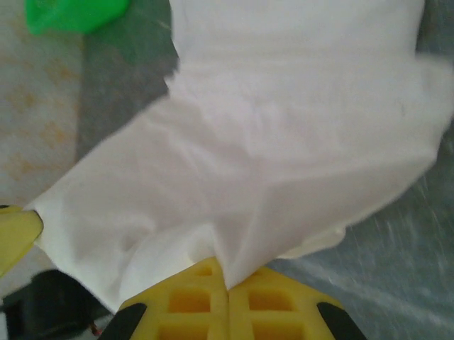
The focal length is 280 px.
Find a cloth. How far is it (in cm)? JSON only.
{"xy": [303, 113], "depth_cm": 20.7}
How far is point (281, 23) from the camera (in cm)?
22.8
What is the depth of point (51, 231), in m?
0.186
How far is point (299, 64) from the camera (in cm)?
21.4
